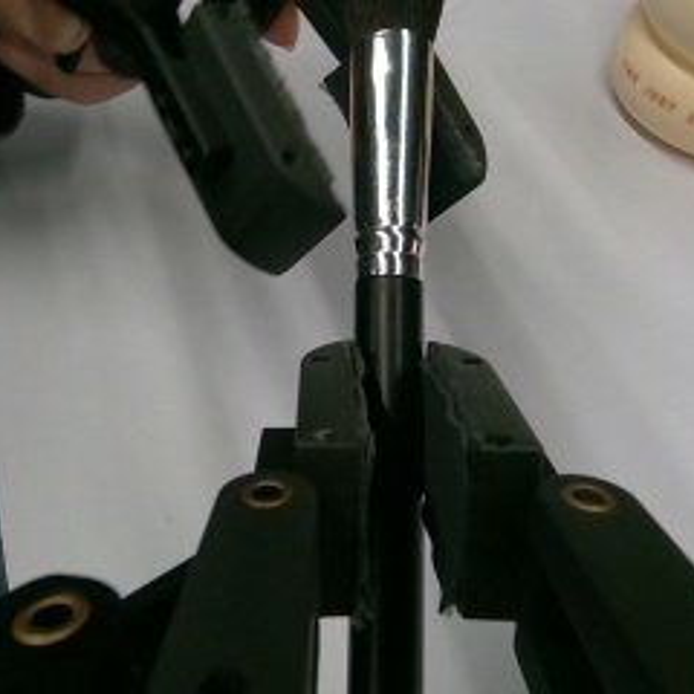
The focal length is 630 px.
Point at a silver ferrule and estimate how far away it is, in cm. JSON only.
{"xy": [391, 53], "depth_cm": 10.0}
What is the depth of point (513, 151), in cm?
25.4
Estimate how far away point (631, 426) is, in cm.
19.2
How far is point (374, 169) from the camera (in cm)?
9.7
